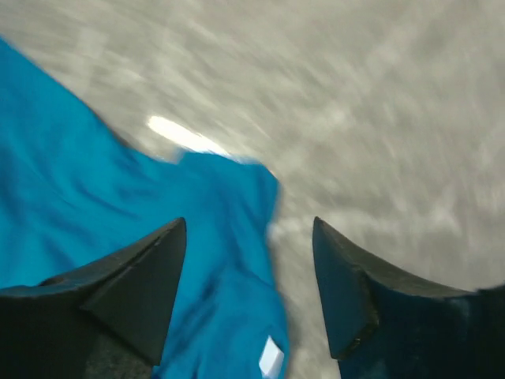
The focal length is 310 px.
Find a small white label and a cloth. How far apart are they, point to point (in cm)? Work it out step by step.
Small white label: at (272, 357), depth ≈ 25.9 cm
Cloth: at (81, 195), depth ≈ 31.8 cm
Offset in the image plane ≈ 23.6 cm
Depth offset = 31.8 - 25.9 = 5.9 cm
Total distance = sqrt(offset in the image plane^2 + depth offset^2) = sqrt(23.6^2 + 5.9^2) = 24.3 cm
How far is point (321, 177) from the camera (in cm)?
27.0
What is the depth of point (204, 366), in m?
0.27
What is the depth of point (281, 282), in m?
0.27
